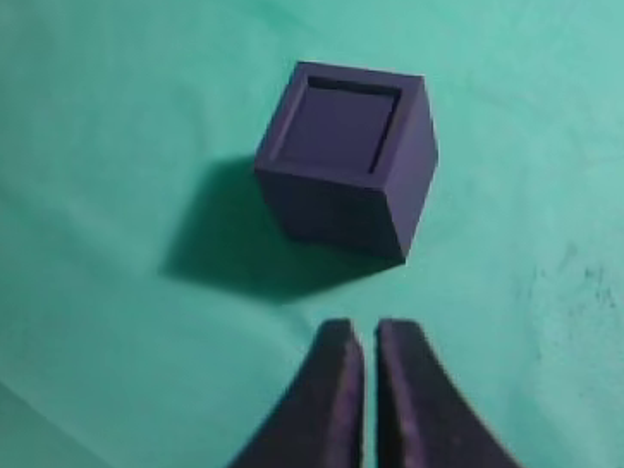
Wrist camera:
[request] How far does the spot at <16, 47> lie from the point of view of this shot (centimeters)?
[reply] approx. 70.8 centimetres
[request] What's the camera depth reading for the box at <339, 205> (centimeters)?
[reply] approx. 47.9 centimetres
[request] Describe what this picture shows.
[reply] A dark purple cube-shaped box with a recessed top casts a shadow on a green surface, with two dark gripper fingers at the bottom of the view.
[request] Where along the depth axis is the spot at <604, 446>, counting from the camera (centimeters)?
[reply] approx. 43.9 centimetres
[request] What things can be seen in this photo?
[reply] A dark box, a green surface, gripper fingers
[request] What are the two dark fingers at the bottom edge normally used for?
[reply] Gripping and picking up objects
